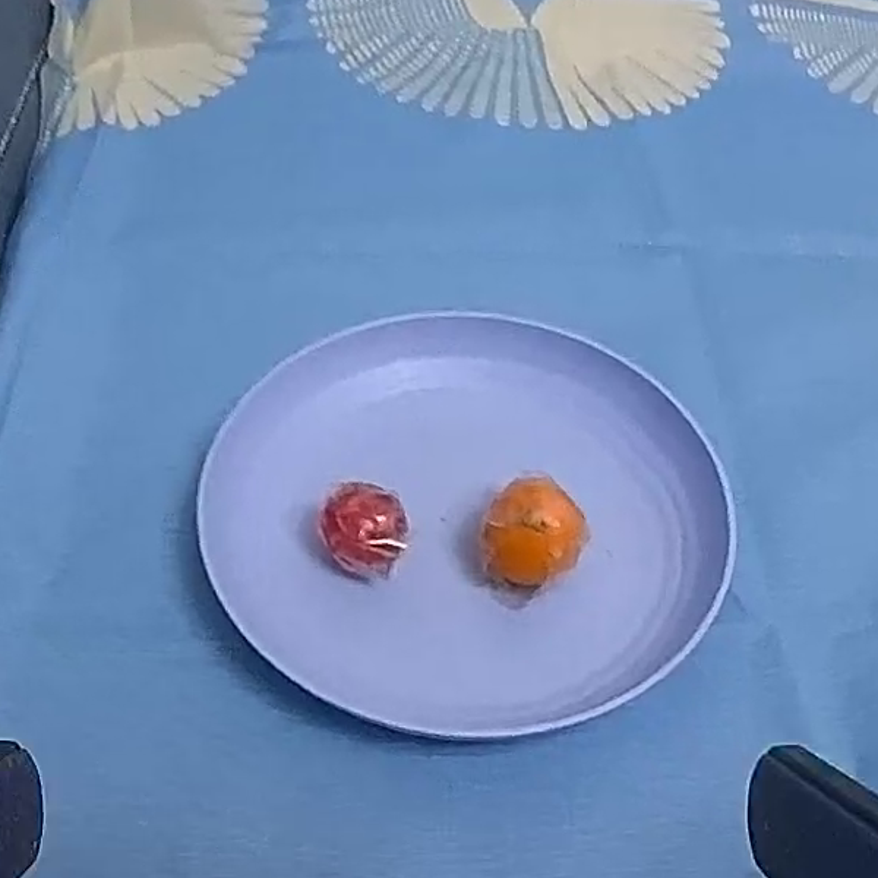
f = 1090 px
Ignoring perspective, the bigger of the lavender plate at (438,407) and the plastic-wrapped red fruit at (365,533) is the lavender plate.
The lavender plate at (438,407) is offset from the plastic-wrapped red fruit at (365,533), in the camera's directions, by 1.1 inches to the right, 2.0 inches up and 2.4 inches forward.
